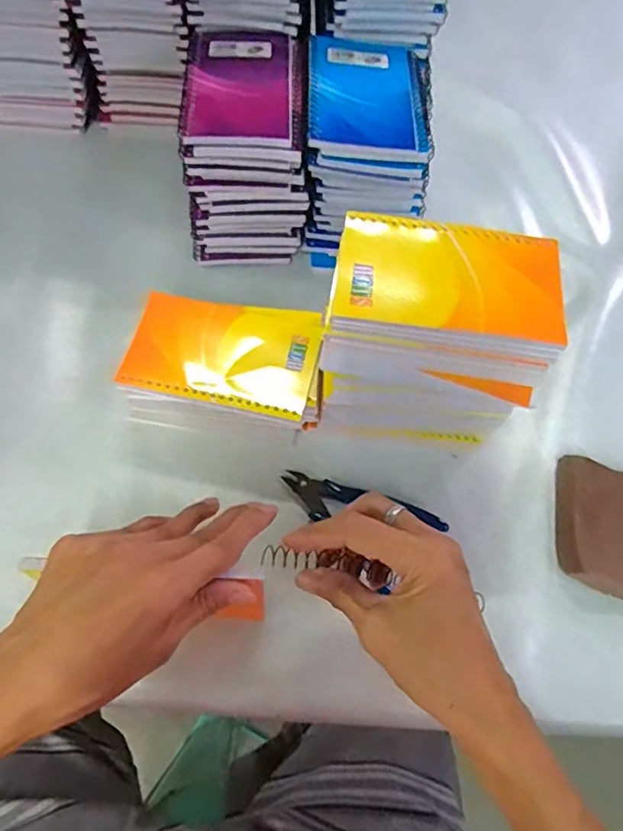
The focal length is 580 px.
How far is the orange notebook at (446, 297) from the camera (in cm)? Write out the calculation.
Opposite edges: (335, 268), (563, 304)
Physical span ≈ 13.6 cm
Span in the image = √((563 − 335)² + (304 − 268)²) = 231 px
Distance = focal length × physical span / span in the image = 580 × 13.6 / 231 = 34.1 cm
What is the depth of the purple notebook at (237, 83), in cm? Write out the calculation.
Opposite edges: (183, 89), (293, 89)
Physical span ≈ 8.8 cm
Span in the image = 293 − 183 = 110 px
Distance = focal length × physical span / span in the image = 580 × 8.8 / 110 = 46.4 cm
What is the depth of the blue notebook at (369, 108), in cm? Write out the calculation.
Opposite edges: (369, 44), (369, 160)
Physical span ≈ 9.3 cm
Span in the image = 160 − 44 = 116 px
Distance = focal length × physical span / span in the image = 580 × 9.3 / 116 = 46.5 cm
